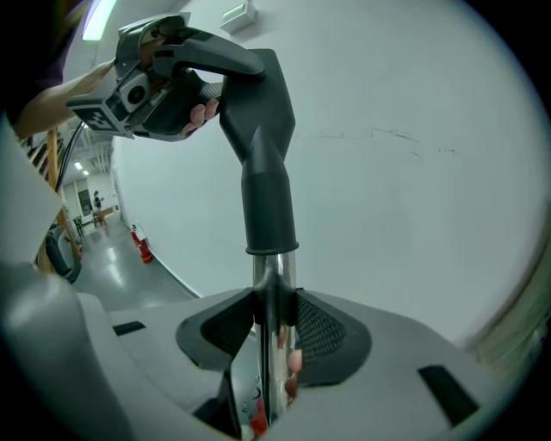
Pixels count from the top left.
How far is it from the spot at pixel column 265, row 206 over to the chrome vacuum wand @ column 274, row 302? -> 7.4 centimeters.
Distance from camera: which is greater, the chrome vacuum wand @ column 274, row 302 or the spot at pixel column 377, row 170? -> The spot at pixel column 377, row 170.
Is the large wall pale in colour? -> Yes, it's pale.
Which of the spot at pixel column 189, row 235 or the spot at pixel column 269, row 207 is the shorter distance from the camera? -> The spot at pixel column 269, row 207.
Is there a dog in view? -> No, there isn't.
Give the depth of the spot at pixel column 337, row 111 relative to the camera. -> 17.5 centimeters.
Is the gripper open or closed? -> Closed around a metal tube.
